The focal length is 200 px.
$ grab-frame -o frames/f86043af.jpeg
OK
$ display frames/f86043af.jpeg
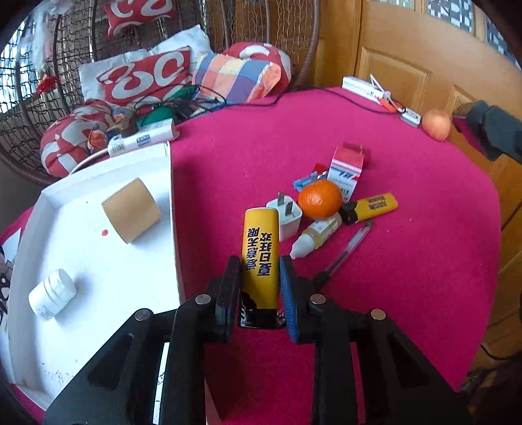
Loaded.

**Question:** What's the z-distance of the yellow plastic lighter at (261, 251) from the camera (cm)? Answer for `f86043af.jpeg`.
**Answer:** 11.8 cm

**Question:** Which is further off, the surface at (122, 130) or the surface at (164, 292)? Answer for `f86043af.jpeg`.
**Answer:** the surface at (122, 130)

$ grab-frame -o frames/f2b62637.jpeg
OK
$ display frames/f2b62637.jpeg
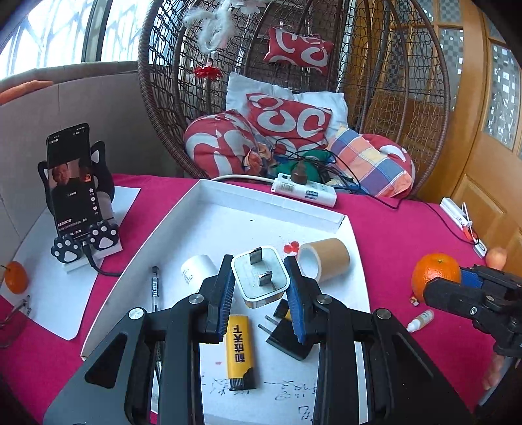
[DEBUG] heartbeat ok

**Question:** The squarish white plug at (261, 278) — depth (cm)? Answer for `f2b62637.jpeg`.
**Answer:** 9.0 cm

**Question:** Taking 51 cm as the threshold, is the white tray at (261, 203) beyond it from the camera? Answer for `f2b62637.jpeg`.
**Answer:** no

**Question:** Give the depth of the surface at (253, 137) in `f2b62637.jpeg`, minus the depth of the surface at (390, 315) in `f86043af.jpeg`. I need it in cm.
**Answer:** 43.2 cm

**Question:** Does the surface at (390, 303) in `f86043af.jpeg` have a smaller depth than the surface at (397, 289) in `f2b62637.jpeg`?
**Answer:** yes

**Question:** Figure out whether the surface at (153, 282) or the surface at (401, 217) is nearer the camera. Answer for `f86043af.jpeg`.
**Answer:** the surface at (153, 282)

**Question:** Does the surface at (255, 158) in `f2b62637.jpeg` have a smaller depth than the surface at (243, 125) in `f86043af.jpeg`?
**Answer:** no

